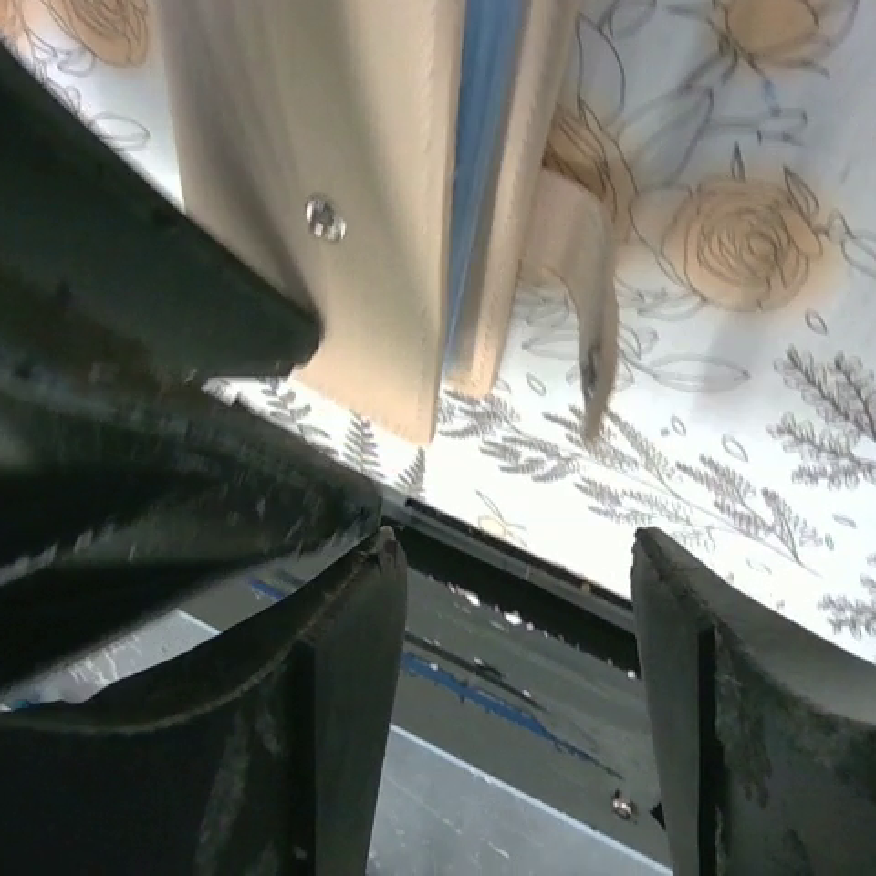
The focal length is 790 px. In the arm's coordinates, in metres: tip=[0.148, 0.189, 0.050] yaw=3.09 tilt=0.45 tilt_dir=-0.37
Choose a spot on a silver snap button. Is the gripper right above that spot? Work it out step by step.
Silver snap button: pixel (323, 219)
Going straight down, the gripper lands at: (603, 404)
Offset right in the image ≈ -0.049 m
Offset up in the image ≈ 0.047 m
Image right, in the arm's axes = (cos(yaw), sin(yaw)) = (cos(3.09), sin(3.09)) = (-0.999, 0.052)
Image up, in the arm's axes = (-sin(yaw), cos(yaw)) = (-0.052, -0.999)
Move = offset right * image right + offset up * image up = -0.049 * (-0.999, 0.052) + 0.047 * (-0.052, -0.999) = (0.047, -0.050) m
Target = tip + move = (0.148, 0.189) + (0.047, -0.050) = (0.195, 0.139) m
Distance to move = sqrt(0.047^2 + (-0.050)^2) = 0.069 m
Lined up (within 0.02 m)? 0.069 >= 0.02, so no
